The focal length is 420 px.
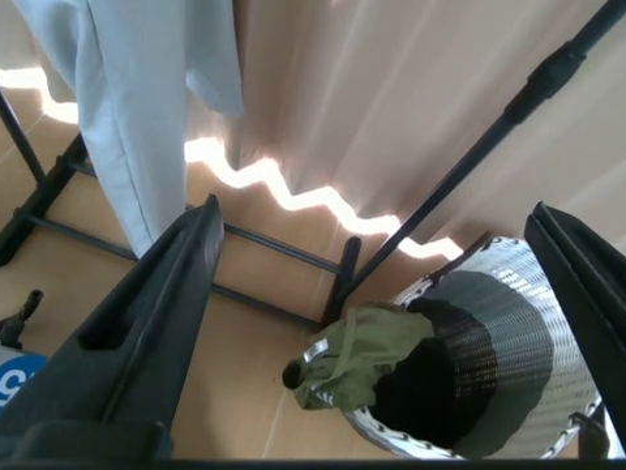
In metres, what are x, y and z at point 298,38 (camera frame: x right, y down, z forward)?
(-0.025, -0.337, 0.727)

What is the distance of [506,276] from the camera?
79.9 cm

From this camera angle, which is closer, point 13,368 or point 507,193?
point 13,368

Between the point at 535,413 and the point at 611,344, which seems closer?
the point at 611,344

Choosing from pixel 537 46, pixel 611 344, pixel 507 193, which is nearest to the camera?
pixel 611 344

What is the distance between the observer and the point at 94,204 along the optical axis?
0.965 m

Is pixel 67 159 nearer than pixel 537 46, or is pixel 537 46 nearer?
pixel 537 46

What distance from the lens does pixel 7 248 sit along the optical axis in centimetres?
88.6

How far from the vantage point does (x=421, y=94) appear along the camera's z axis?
77.2 centimetres

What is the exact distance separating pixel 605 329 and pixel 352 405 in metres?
0.469

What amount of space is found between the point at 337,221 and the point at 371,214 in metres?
0.121

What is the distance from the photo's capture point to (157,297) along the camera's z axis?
0.128 meters

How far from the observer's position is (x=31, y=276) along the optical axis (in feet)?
2.910

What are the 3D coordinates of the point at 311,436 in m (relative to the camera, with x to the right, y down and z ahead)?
(-0.003, 0.428, 0.894)

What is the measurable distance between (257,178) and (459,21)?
1.993 ft

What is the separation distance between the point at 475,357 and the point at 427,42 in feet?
2.175

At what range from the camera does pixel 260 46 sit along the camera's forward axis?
760 millimetres

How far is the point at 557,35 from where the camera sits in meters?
0.617

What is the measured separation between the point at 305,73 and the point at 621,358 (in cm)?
76.2

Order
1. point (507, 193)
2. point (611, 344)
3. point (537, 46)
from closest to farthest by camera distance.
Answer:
1. point (611, 344)
2. point (537, 46)
3. point (507, 193)

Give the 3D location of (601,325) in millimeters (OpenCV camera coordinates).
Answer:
(86, 27, 118)

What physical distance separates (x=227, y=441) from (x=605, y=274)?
872mm

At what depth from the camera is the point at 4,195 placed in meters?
0.925
